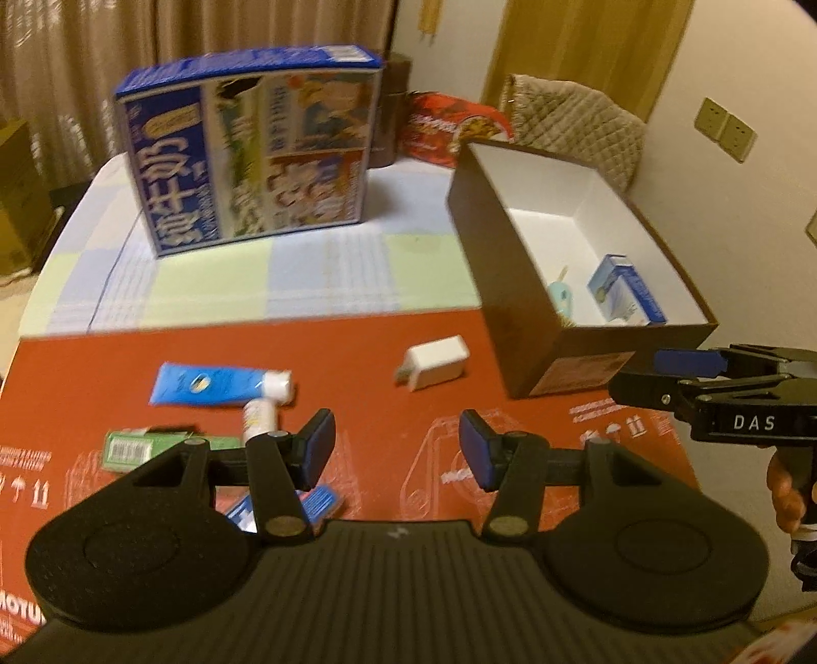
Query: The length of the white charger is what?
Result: 7.0 centimetres.
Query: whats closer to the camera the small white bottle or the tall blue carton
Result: The small white bottle.
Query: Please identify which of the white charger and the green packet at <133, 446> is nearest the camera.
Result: The green packet.
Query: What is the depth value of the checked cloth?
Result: 42.8 centimetres.
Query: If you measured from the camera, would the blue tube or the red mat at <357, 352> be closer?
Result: The blue tube.
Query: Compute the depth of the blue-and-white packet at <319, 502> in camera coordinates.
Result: 24.9 centimetres.
